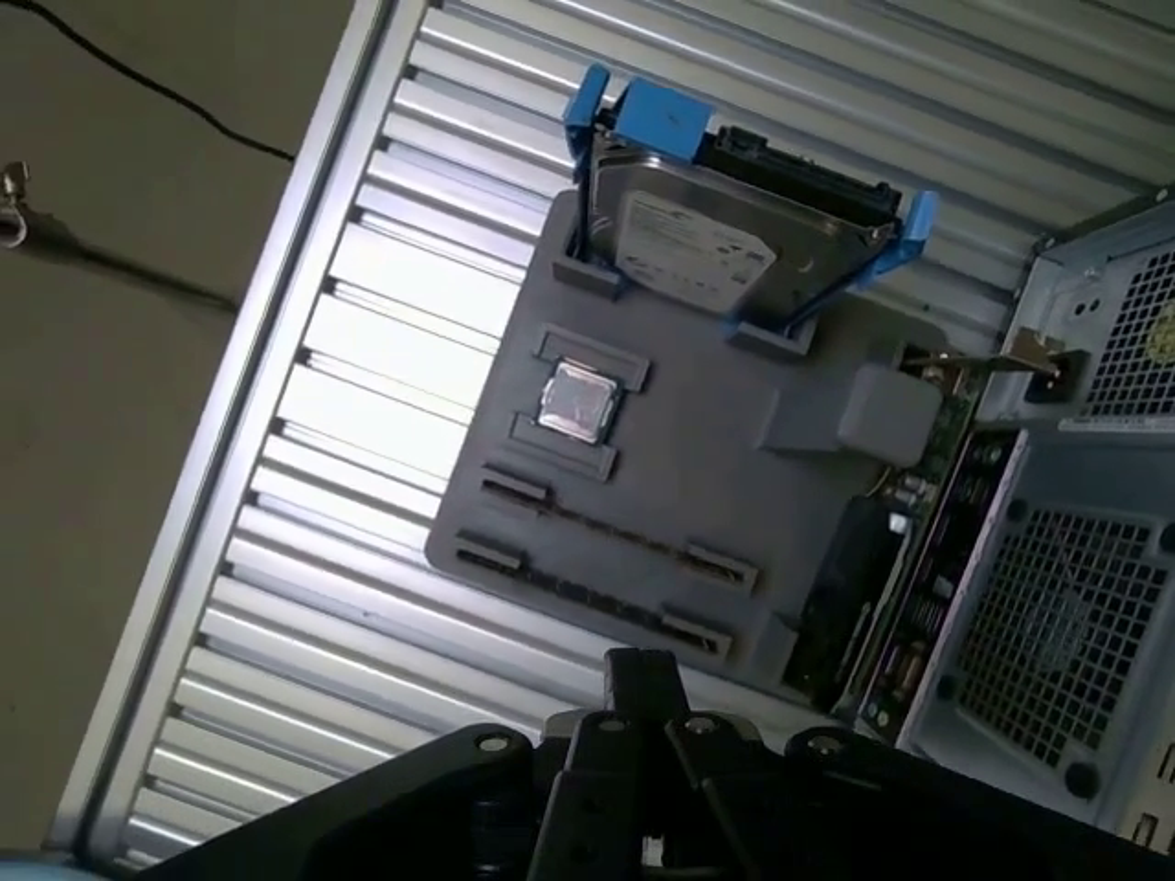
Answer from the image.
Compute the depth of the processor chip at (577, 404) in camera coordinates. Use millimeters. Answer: Around 359 mm.
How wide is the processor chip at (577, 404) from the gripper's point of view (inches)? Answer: Best guess: 1.4 in.
